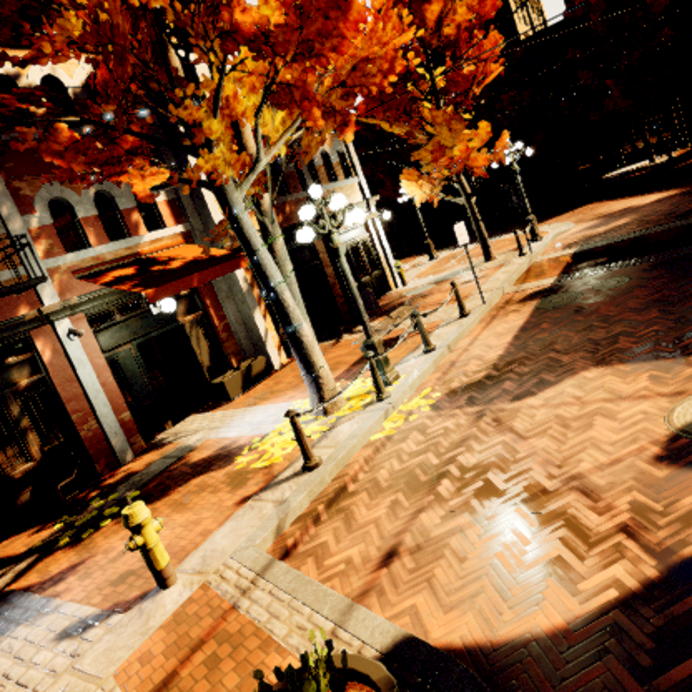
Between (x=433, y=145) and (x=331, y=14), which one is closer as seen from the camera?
(x=331, y=14)

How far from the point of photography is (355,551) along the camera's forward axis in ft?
18.2

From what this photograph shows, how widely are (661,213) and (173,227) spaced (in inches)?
549

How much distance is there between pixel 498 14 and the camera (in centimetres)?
3247

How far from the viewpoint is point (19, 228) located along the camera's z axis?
1012 centimetres

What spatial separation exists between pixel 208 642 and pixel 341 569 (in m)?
1.29

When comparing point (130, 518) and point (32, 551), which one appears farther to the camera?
point (32, 551)

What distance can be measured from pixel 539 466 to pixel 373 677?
3179 millimetres

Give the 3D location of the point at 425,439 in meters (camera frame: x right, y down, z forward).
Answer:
(1.08, 1.24, 7.26)

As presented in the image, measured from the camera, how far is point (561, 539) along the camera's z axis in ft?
14.9

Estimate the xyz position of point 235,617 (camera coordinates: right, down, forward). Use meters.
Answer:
(-0.99, 2.44, 5.12)

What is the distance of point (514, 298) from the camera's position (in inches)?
489

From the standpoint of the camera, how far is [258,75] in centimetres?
694

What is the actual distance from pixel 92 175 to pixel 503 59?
27.8m

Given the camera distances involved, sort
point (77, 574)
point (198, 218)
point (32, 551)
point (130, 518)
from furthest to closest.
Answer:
point (198, 218)
point (32, 551)
point (77, 574)
point (130, 518)

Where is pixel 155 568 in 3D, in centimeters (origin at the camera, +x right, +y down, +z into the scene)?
(-198, 230, 591)

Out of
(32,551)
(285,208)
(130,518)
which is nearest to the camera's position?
(130,518)

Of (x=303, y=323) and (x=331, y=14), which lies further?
(x=303, y=323)

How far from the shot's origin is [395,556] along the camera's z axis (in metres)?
5.22

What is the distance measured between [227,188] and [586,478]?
6172 mm

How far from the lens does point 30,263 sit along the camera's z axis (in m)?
9.43

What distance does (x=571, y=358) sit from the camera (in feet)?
26.0

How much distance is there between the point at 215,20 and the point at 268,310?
9.27 meters
